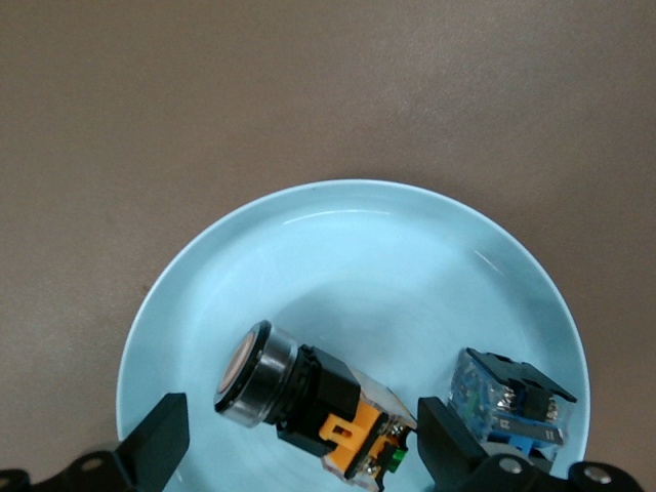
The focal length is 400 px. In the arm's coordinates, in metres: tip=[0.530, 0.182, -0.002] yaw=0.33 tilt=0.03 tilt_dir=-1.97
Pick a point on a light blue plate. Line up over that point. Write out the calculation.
Light blue plate: pixel (387, 276)
Spot straight below the gripper: (306, 400)
Offset right in the image ~ 0.034 m
Offset up in the image ~ 0.051 m
Image right, in the arm's axes = (cos(yaw), sin(yaw)) = (cos(0.33), sin(0.33)) = (0.946, 0.324)
Image up, in the arm's axes = (-sin(yaw), cos(yaw)) = (-0.324, 0.946)
Move = offset right * image right + offset up * image up = 0.034 * (0.946, 0.324) + 0.051 * (-0.324, 0.946) = (0.016, 0.059) m
Goal = tip + move = (0.530, 0.182) + (0.016, 0.059) = (0.546, 0.241) m
Length of the move = sqrt(0.016**2 + 0.059**2) = 0.061 m
Lined up to begin with (within 0.02 m)? 0.061 >= 0.02, so no
